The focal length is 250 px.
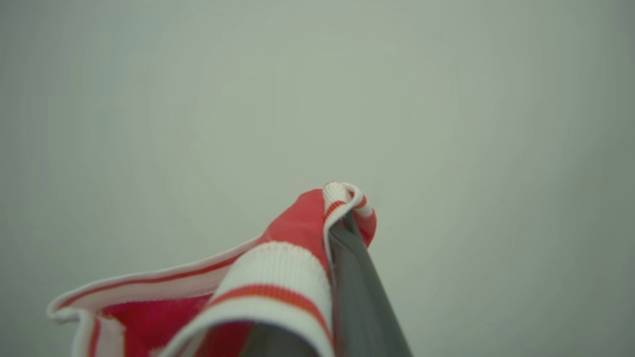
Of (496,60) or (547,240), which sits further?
(547,240)

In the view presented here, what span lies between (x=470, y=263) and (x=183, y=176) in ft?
1.975

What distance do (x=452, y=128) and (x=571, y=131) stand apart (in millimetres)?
215

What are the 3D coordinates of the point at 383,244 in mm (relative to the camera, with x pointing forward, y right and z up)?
(494, 131, -135)

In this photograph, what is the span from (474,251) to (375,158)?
28.7 cm

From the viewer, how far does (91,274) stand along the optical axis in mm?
491

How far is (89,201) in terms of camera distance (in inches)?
18.33

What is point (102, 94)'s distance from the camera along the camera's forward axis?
433mm

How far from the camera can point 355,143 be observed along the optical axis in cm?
45.3

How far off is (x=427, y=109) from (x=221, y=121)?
1.227ft

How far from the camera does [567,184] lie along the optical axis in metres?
0.447

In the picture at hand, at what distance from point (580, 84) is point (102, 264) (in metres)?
0.966

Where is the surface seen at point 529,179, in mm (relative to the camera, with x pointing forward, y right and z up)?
(454, 396, -6)

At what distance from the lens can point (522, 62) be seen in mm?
406

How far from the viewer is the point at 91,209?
0.469 metres

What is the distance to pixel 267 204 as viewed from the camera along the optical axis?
0.462 meters

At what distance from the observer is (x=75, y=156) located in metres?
0.449

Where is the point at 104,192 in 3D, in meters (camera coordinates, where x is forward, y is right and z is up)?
(0.465, -0.414, -0.031)

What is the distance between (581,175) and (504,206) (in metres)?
0.146
